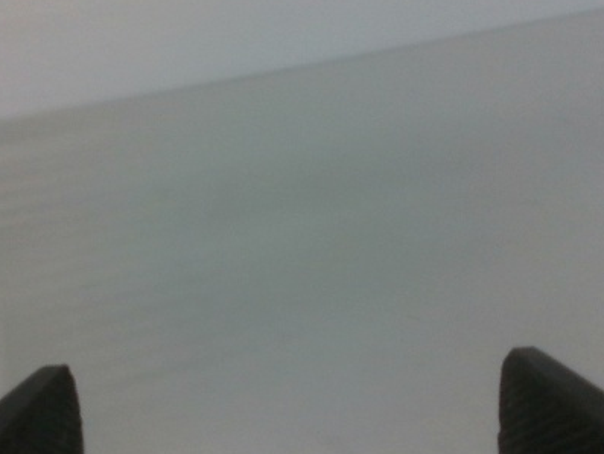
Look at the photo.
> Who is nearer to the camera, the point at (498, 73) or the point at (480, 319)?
the point at (480, 319)
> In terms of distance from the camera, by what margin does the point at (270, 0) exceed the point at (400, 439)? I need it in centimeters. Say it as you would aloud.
nineteen centimetres
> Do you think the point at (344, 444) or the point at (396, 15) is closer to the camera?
the point at (344, 444)
